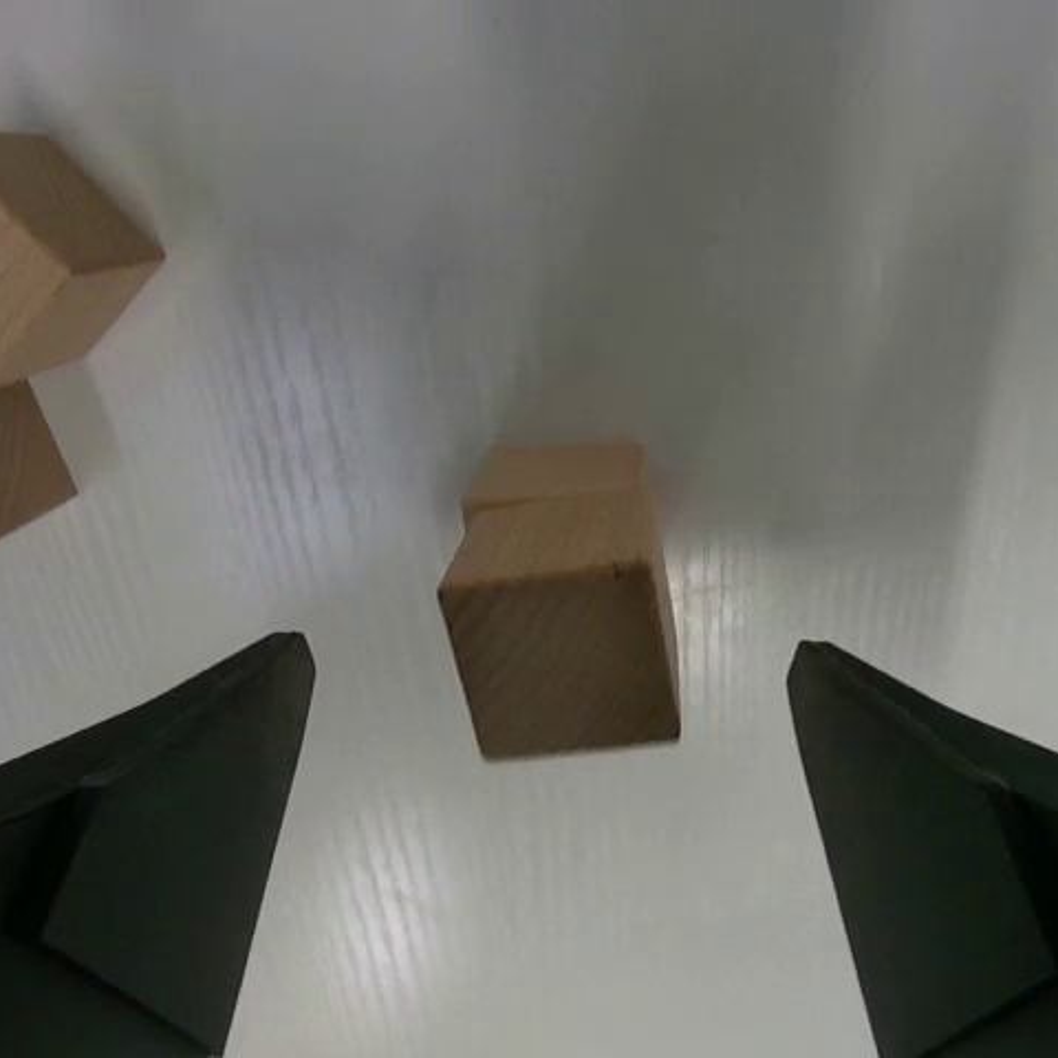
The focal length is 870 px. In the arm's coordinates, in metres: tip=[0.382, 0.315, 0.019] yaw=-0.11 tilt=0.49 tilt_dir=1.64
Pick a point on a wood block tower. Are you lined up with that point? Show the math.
Wood block tower: pixel (560, 622)
Going straight down, the gripper lands at: (542, 665)
Error right in the picture ≈ 0.006 m
Error up in the picture ≈ 0.022 m
Picture right, in the arm's axes = (cos(yaw), sin(yaw)) = (cos(-0.11), sin(-0.11)) = (0.994, -0.110)
Picture up, in the arm's axes = (-sin(yaw), cos(yaw)) = (0.110, 0.994)
Move = error right × picture right + error up × picture up = 0.006 × (0.994, -0.110) + 0.022 × (0.110, 0.994) = (0.008, 0.021) m
Goal = tip + move = (0.382, 0.315) + (0.008, 0.021) = (0.390, 0.336) m
Length of the move = √(0.008² + 0.021²) = 0.022 m
Lined up (within 0.02 m)? 0.022 ≥ 0.02, so no
